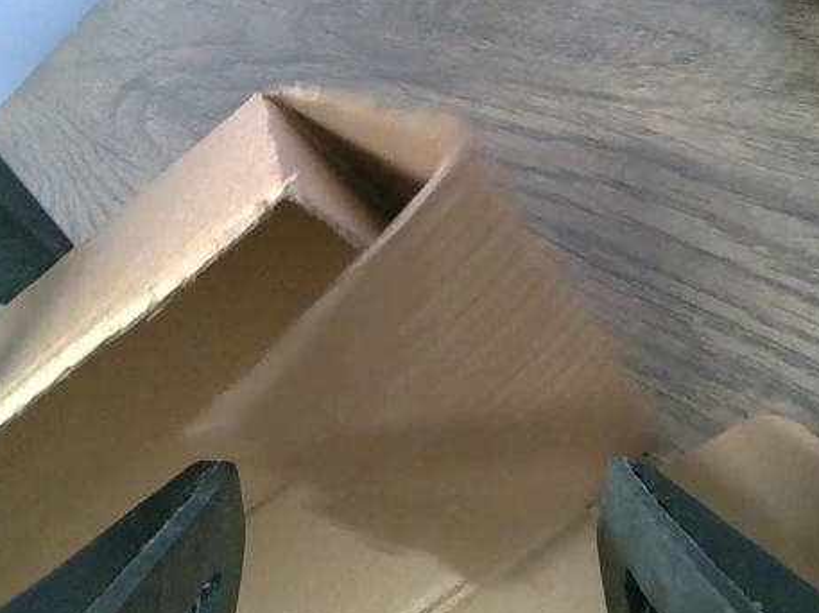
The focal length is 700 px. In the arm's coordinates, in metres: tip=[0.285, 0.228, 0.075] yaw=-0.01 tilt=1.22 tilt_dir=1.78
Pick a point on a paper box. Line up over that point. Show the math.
Paper box: pixel (418, 332)
Where the gripper would land: (577, 608)
Error right in the picture ≈ 0.009 m, ignoring height (the point only appears left of the landing spot because of the viewpoint)
Error up in the picture ≈ 0.015 m
Picture right, in the arm's axes = (cos(yaw), sin(yaw)) = (cos(-0.01), sin(-0.01)) = (1.000, -0.010)
Picture up, in the arm's axes = (-sin(yaw), cos(yaw)) = (0.010, 1.000)
Move = error right × picture right + error up × picture up = 0.009 × (1.000, -0.010) + 0.015 × (0.010, 1.000) = (0.009, 0.015) m
New position = tip + move = (0.285, 0.228) + (0.009, 0.015) = (0.294, 0.243) m
Length of the move = √(0.009² + 0.015²) = 0.017 m
Already lined up (within 0.02 m)? 0.017 < 0.02, so yes
